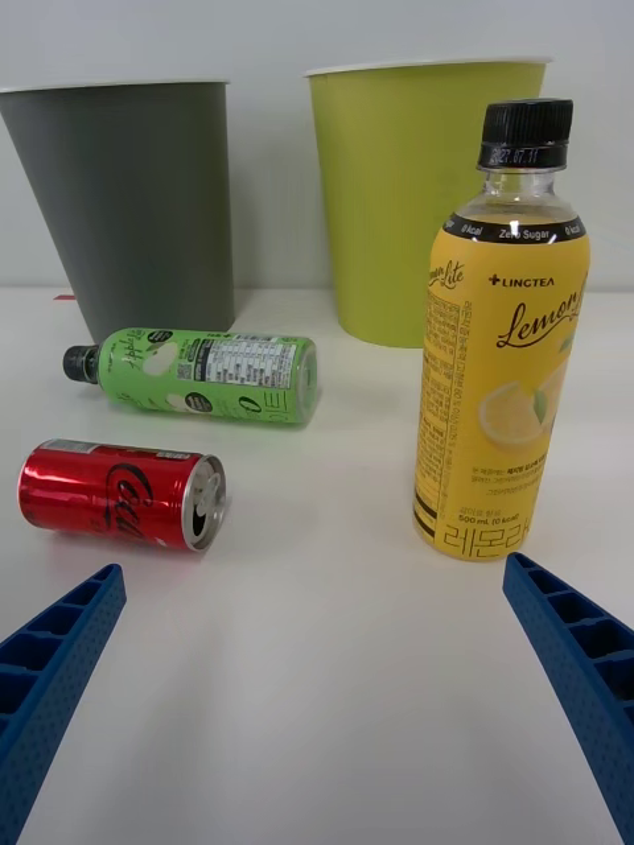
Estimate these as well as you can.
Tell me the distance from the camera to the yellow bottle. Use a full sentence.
The yellow bottle sits 21.4 centimetres from the camera.
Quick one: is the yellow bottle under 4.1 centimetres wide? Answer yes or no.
no
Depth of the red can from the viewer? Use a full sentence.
In camera coordinates, the red can has a depth of 26.8 centimetres.
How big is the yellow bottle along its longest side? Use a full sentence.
The maximum extent of the yellow bottle is roughly 20.5 centimetres.
